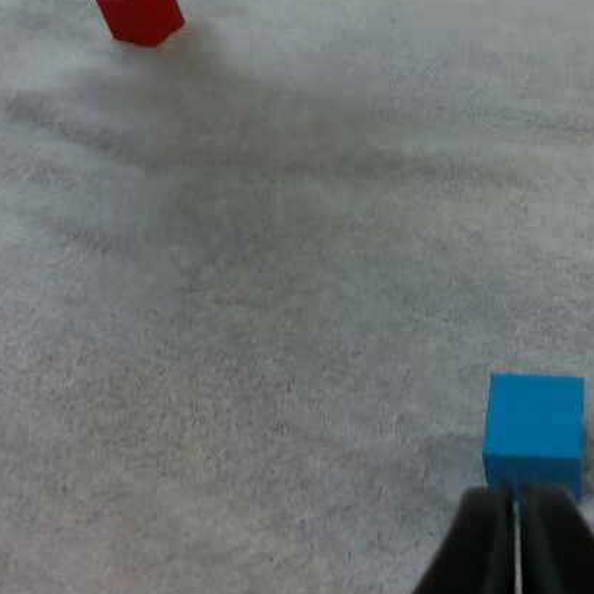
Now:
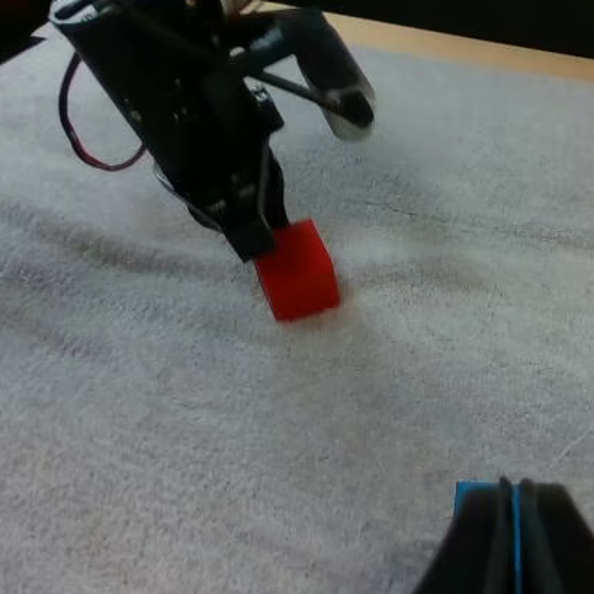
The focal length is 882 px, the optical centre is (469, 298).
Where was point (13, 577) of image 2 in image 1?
[54, 468]
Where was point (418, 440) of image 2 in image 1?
[452, 335]
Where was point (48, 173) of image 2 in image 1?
[70, 72]
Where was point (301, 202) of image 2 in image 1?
[325, 99]
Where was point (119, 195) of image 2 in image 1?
[143, 93]
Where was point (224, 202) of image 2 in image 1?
moved
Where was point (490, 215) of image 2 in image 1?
[522, 108]
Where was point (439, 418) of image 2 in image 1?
[472, 314]
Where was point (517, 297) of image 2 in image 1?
[551, 191]
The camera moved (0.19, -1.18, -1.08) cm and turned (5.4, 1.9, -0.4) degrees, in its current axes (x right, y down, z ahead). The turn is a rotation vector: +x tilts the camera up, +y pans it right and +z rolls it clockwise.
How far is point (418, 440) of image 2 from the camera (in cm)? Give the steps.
In image 1: (452, 335)
Lens distortion: small
Without the rotation = (452, 335) rotated by (-5.4, -1.9, 0.4) degrees = (422, 419)
Shift in y = 419 - 440 = -21 px
Pixels from centre = 419 - 298 = 121 px
Depth = (focal length * move down - pixels from centre * move ahead) / shift = (882 * (-1.18) - 121 * (-1.08)) / (-21) = (-1040.76 - (-130.68)) / (-21) = -910.08 / (-21) = 43.3 cm
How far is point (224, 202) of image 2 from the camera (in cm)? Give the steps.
In image 1: it moved, so can't triangulate
Depth ≈ 44.1 cm
